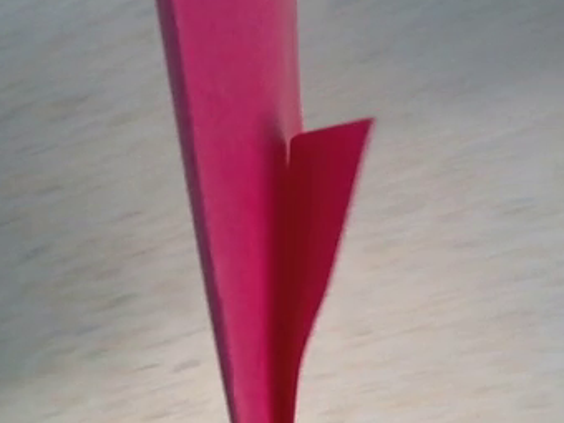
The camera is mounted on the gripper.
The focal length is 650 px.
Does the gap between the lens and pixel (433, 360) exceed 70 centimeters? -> no
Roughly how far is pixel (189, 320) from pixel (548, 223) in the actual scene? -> 19.4 centimeters
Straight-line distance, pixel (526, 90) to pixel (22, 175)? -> 26.2 centimeters
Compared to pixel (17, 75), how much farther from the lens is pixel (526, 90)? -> 8.3 centimeters
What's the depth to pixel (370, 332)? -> 28.8 centimeters
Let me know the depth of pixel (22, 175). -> 26.5 centimeters
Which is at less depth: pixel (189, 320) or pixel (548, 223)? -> pixel (189, 320)
